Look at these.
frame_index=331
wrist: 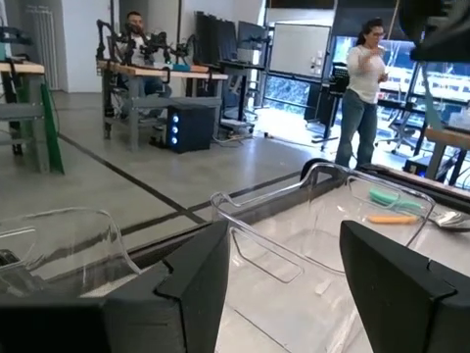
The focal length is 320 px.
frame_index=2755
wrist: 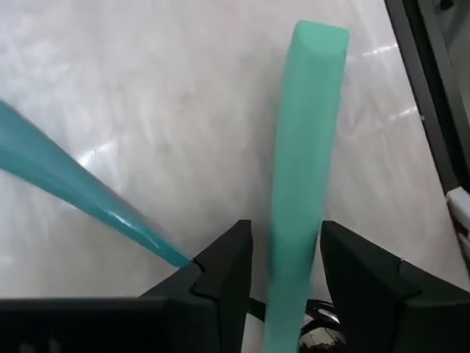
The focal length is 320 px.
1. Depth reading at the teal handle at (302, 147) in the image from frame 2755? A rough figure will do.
0.1 meters
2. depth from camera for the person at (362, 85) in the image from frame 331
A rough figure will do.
2.6 meters
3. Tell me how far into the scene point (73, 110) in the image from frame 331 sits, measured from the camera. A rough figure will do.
3.7 meters
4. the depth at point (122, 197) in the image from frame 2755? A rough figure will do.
0.1 meters
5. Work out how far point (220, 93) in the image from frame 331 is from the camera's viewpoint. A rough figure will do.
3.4 meters
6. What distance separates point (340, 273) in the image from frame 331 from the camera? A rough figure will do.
0.4 meters
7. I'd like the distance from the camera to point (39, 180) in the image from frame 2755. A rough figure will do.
0.1 meters
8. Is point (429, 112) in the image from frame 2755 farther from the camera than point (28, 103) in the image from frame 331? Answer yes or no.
No
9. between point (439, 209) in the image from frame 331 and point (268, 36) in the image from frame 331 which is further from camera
Point (268, 36) in the image from frame 331
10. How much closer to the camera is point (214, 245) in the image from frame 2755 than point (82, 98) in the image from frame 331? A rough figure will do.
3.9 meters
